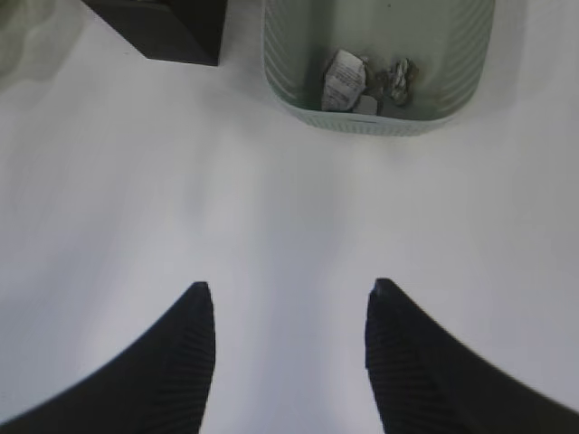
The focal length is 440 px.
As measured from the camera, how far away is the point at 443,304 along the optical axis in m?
0.371

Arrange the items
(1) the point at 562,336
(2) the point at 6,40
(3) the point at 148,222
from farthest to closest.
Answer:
(2) the point at 6,40, (3) the point at 148,222, (1) the point at 562,336

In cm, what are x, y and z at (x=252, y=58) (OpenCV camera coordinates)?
(-3.6, -13.2, 41.3)

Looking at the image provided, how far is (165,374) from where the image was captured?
7.8 centimetres

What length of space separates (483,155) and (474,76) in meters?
0.093

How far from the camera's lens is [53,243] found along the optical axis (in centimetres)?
42.5

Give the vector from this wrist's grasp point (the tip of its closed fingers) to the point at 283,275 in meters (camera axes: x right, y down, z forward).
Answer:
(-0.006, 0.041, 0.271)

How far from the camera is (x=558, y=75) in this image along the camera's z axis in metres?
0.372

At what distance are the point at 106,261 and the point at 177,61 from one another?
0.653 ft

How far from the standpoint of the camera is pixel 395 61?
39.1cm

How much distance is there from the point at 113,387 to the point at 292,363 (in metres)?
0.333

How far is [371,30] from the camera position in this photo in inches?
15.63

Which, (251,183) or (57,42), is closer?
(251,183)

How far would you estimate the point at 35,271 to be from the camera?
1.393ft

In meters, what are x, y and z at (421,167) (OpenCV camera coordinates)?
(0.112, -0.028, 0.383)

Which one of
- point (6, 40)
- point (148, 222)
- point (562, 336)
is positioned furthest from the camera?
point (6, 40)

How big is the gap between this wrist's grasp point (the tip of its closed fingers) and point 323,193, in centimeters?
27.5

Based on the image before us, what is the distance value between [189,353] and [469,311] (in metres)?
0.327

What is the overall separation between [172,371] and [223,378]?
335mm

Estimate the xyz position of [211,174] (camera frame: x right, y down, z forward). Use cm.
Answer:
(-7.4, -2.3, 40.9)

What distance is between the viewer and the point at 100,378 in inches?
2.95

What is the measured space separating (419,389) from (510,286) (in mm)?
328

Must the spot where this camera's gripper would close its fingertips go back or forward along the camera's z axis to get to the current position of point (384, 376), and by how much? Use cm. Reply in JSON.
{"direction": "back", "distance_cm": 1.9}

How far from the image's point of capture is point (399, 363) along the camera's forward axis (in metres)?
0.091

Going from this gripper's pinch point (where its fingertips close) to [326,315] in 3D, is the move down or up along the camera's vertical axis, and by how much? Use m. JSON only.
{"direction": "down", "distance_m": 0.074}

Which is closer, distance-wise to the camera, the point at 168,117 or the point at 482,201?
the point at 482,201
